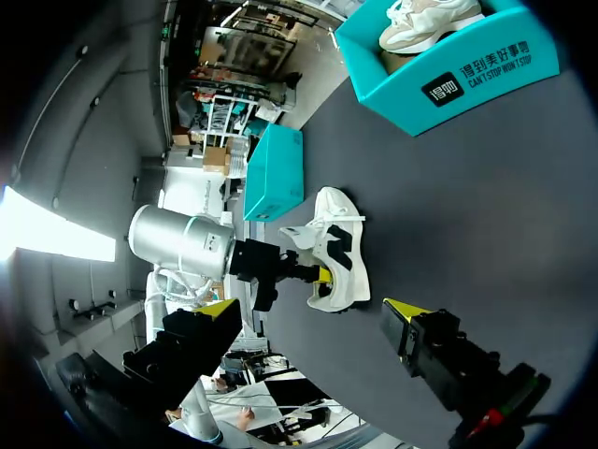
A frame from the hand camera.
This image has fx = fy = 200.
[request] From the camera, how far is pixel (333,141)?
[reply] 20.8 inches
[request] Depth of pixel (362,107) from the viewer?
[reply] 16.5 inches
[request] Along the viewing direction, how far away is pixel (366,147)?
[reply] 16.2 inches
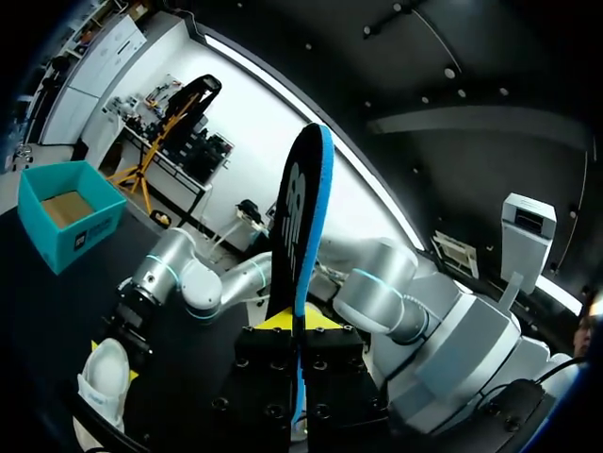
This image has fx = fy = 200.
[request] From the camera, how far is pixel (297,317)?
[reply] 3.9 inches
[request] Depth of pixel (371,125) from the viewer?
[reply] 104.4 inches
[request] Along the viewing direction, how far away is pixel (430,266)?
[reply] 161.7 inches
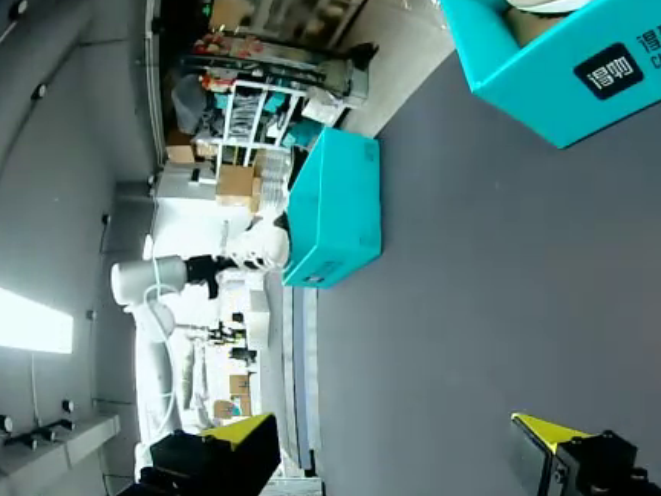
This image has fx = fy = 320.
[request] From the camera, how far is pixel (331,101)?
[reply] 130.7 inches
[request] Depth of pixel (641,435) from the viewer?
[reply] 5.4 inches
[request] Along the viewing direction, how far away is pixel (427,429)?
[reply] 17.2 inches
